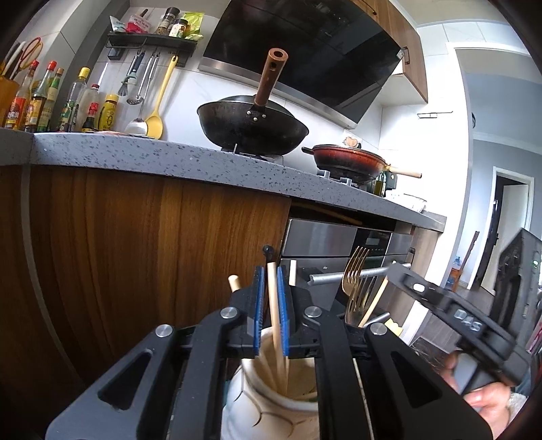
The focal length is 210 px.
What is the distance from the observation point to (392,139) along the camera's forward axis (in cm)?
114.8

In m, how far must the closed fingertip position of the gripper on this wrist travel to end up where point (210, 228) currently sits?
0.199

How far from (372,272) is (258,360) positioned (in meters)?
0.473

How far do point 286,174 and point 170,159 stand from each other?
0.169 meters

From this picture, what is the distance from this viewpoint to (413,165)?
1.014 m

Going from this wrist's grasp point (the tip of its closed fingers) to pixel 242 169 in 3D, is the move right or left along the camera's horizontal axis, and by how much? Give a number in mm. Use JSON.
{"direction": "left", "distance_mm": 36}

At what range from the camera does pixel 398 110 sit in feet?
3.545

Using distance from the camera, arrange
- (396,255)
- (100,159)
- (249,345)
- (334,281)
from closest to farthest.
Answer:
1. (249,345)
2. (100,159)
3. (334,281)
4. (396,255)

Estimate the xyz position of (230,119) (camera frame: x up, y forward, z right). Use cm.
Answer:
(25.8, 47.5, -9.6)

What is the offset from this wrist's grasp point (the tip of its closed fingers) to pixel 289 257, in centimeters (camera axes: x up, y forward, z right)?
(-3.3, 26.2, 4.0)

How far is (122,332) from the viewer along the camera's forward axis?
0.271m

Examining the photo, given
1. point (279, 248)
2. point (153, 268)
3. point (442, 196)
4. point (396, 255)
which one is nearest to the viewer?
point (153, 268)

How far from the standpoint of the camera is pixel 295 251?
0.395 meters

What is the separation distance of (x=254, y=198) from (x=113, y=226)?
22.2 cm

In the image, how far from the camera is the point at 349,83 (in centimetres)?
82.1

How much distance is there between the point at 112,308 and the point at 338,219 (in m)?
0.498

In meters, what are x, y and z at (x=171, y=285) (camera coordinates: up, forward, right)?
(-0.101, 0.300, -0.156)

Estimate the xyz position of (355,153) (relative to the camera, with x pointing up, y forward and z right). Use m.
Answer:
(0.248, 0.675, 0.312)

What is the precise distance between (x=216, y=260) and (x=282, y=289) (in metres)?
0.252

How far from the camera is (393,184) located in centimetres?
106.7

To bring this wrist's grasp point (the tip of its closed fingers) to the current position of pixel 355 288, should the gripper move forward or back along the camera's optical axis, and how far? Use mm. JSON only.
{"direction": "forward", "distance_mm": 78}

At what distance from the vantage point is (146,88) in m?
0.569

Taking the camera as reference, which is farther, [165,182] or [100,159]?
[165,182]

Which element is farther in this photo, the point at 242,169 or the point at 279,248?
the point at 279,248

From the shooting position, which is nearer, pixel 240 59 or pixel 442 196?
pixel 240 59

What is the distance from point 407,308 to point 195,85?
1.508 m

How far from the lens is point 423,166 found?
37.55 inches
